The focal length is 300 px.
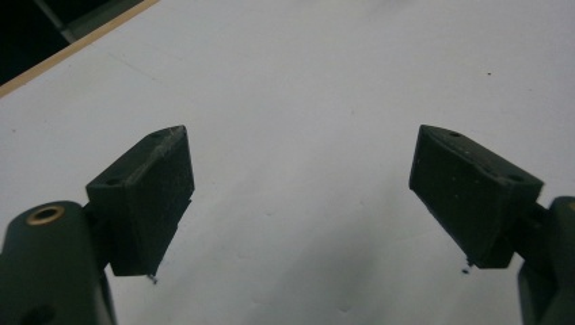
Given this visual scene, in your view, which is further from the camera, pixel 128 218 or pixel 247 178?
pixel 247 178

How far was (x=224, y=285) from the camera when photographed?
13.0 centimetres

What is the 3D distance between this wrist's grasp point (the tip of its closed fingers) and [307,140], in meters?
0.06

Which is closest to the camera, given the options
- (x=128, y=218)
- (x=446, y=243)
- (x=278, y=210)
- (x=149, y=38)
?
(x=128, y=218)

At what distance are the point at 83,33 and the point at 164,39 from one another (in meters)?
1.43

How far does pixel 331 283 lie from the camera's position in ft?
0.40

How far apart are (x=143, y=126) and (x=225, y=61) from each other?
0.08 metres

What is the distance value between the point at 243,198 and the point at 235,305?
0.173ft

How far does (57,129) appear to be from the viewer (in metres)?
0.24

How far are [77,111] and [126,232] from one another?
0.24 metres

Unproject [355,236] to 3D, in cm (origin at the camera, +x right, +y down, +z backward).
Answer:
(3.0, 3.3, -13.0)

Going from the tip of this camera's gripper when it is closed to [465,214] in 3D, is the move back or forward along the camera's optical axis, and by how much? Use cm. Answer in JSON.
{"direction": "back", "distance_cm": 2.8}

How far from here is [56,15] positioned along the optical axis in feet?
4.13

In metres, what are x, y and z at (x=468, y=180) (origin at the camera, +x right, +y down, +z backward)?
(0.048, 0.005, -0.078)

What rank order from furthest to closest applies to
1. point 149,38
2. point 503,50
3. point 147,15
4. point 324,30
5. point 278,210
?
point 147,15, point 149,38, point 324,30, point 503,50, point 278,210

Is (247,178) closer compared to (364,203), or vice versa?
(364,203)

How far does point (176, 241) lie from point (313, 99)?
0.384 feet

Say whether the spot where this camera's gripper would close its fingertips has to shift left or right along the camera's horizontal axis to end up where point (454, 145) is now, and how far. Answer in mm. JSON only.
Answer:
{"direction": "right", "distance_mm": 44}

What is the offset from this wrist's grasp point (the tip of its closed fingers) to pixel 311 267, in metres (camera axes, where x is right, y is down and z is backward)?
(0.005, 0.050, -0.019)

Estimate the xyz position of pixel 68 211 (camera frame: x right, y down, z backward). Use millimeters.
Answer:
(-50, 11, -66)

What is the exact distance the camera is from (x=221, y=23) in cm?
28.8

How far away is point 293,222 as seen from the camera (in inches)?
5.56

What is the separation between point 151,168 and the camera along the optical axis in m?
0.08

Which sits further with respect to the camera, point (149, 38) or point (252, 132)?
point (149, 38)

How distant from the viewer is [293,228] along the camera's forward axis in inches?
5.49

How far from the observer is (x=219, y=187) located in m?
0.17

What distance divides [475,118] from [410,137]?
35 mm
